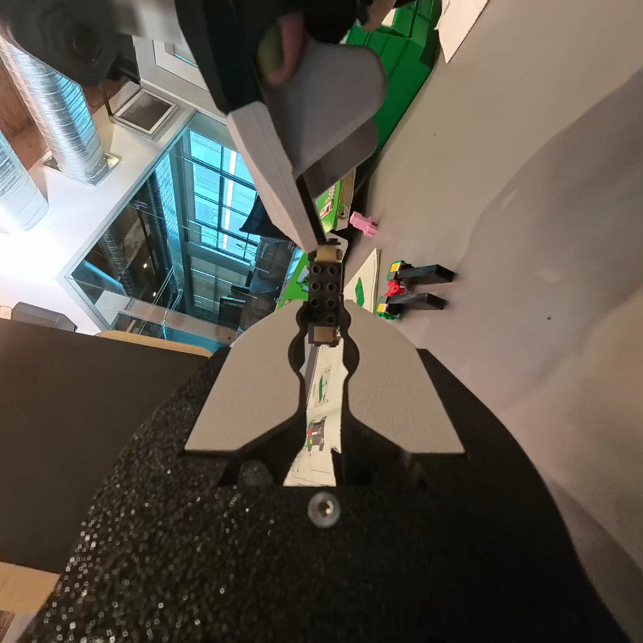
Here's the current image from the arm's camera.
Taking 100cm as the threshold, is the spot at pixel (4, 320) beyond it from the camera?
Nope.
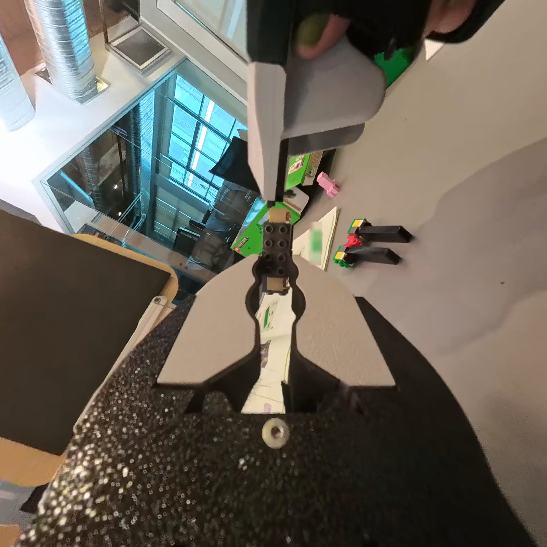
Taking 5cm as the threshold, is the spot at pixel (273, 99) beyond it from the camera?
Yep.
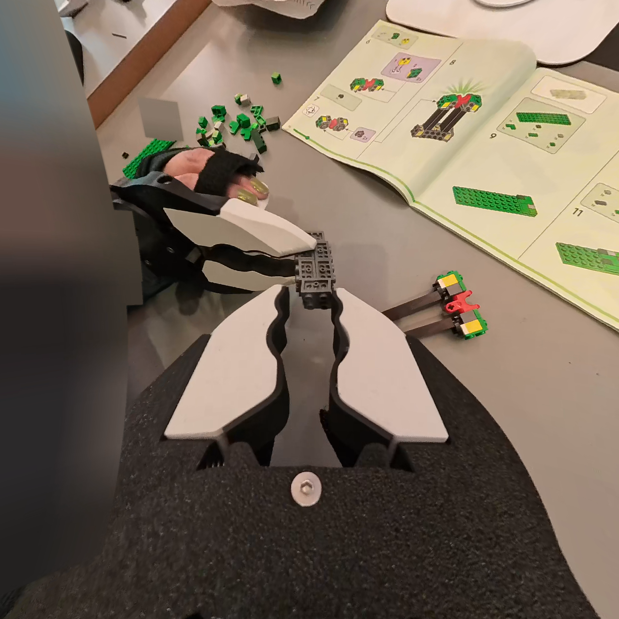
Taking 60cm as the threshold, is the spot at pixel (371, 140) beyond it from the camera?
Nope.
